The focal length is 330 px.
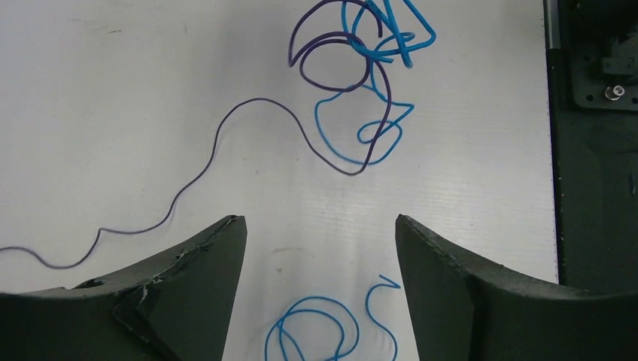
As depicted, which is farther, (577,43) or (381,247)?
(577,43)

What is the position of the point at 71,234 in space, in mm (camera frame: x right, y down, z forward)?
(-216, 45, 279)

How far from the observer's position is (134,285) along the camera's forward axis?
69 millimetres

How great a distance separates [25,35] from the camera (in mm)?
315

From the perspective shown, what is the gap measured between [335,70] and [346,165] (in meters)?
0.092

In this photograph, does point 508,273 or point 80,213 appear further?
point 80,213

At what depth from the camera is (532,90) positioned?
300 mm

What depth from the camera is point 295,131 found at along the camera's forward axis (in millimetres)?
295

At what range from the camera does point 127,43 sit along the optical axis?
0.312 meters

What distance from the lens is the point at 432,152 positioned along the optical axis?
0.292 meters

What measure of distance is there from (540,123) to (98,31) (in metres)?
0.429

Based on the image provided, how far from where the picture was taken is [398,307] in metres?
0.269

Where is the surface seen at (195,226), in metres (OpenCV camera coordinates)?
(-0.108, 0.038, 0.280)

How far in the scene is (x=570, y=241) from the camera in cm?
27.9

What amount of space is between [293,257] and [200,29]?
234 mm

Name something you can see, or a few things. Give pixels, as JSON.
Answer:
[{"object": "dark purple wire", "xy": [335, 89]}]

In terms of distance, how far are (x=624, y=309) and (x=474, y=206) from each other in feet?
0.862

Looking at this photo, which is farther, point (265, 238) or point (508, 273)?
point (265, 238)
